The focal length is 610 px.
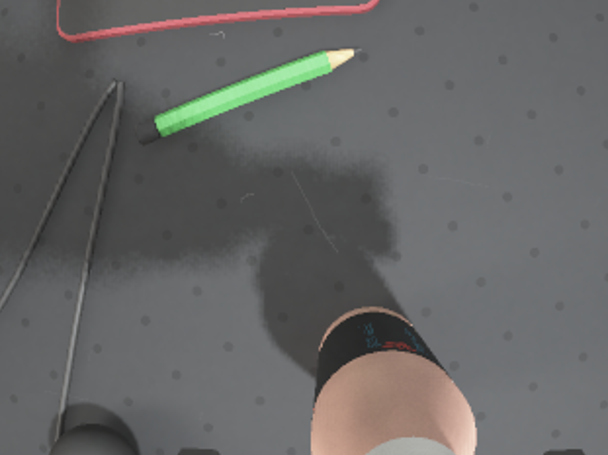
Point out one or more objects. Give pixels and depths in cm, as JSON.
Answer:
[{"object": "pencil", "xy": [241, 94], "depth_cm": 26.8}]

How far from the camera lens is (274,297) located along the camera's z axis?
27.9 centimetres

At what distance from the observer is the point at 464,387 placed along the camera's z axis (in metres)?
0.275

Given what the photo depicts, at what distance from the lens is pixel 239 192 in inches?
10.98

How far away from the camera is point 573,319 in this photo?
10.71 inches

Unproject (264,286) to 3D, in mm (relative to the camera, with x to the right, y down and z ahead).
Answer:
(-18, 27, 279)

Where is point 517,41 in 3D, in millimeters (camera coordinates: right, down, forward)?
(100, -92, 271)

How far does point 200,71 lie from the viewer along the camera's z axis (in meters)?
0.279

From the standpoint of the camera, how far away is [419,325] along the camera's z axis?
0.276 meters

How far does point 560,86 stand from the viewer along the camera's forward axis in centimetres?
27.1

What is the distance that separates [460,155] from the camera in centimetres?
27.4
